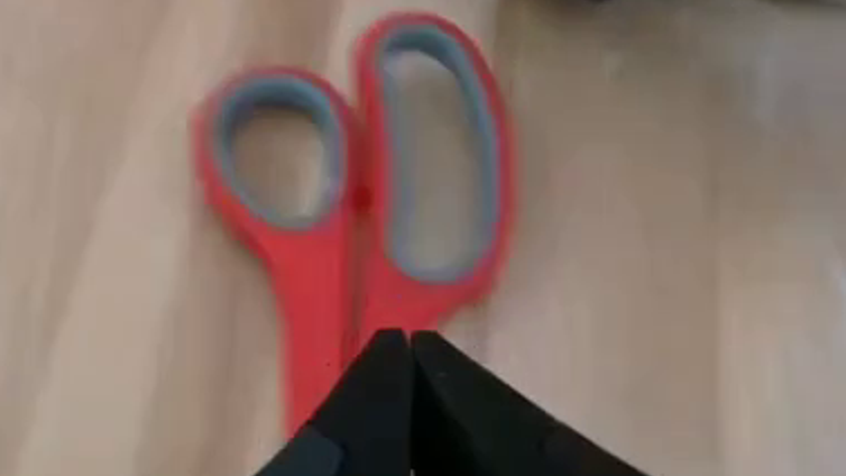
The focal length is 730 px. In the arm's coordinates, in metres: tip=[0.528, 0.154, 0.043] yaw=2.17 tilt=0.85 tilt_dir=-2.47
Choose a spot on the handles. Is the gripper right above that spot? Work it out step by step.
Handles: at (364, 165)
Spot straight below the gripper: (400, 429)
Offset right in the picture ≈ -0.006 m
Offset up in the picture ≈ 0.062 m
Picture right, in the arm's axes = (cos(yaw), sin(yaw)) = (cos(2.17), sin(2.17)) = (-0.564, 0.826)
Picture up, in the arm's axes = (-sin(yaw), cos(yaw)) = (-0.826, -0.564)
Move = offset right · picture right + offset up · picture up = -0.006 · (-0.564, 0.826) + 0.062 · (-0.826, -0.564) = (-0.048, -0.040) m
Target = tip + move = (0.528, 0.154) + (-0.048, -0.040) = (0.480, 0.114) m
Distance to move = √((-0.048)² + (-0.040)²) = 0.062 m
Lined up (within 0.02 m)? 0.062 ≥ 0.02, so no
